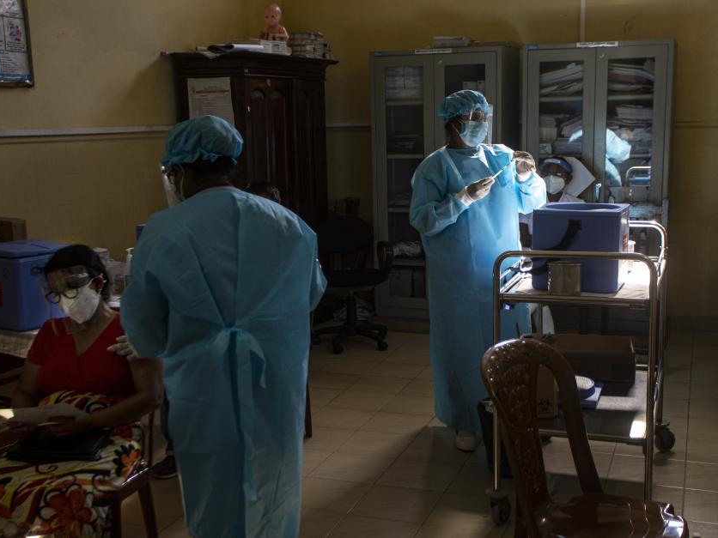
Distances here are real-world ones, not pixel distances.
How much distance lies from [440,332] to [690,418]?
1.31 meters

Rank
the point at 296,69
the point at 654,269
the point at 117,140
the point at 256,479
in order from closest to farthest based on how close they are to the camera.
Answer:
1. the point at 256,479
2. the point at 654,269
3. the point at 117,140
4. the point at 296,69

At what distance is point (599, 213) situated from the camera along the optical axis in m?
2.76

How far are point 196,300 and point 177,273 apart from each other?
0.27ft

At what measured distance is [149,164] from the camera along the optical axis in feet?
15.7

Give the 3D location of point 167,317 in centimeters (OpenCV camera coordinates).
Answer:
(-49, 12, 211)

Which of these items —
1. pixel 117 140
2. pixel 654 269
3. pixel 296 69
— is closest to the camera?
pixel 654 269

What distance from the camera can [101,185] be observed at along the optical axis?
4.39 m

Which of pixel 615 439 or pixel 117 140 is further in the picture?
pixel 117 140

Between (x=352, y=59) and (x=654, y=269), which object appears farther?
(x=352, y=59)

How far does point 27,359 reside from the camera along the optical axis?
261 centimetres

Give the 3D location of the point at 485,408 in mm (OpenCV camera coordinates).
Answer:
(500, 550, 3269)

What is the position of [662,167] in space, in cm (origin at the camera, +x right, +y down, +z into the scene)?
(183, -61, 499)

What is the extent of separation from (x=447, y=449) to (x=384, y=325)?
74.3 inches

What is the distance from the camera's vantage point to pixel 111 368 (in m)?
2.50

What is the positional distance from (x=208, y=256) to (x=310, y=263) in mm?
301

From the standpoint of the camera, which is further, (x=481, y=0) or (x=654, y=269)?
(x=481, y=0)

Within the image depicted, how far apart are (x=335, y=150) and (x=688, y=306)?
8.78 ft

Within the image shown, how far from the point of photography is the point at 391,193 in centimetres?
571

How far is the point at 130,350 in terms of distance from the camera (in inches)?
97.0

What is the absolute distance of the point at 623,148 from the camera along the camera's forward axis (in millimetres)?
5071

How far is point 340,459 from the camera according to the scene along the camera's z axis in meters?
3.57

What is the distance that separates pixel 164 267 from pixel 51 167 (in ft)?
7.63
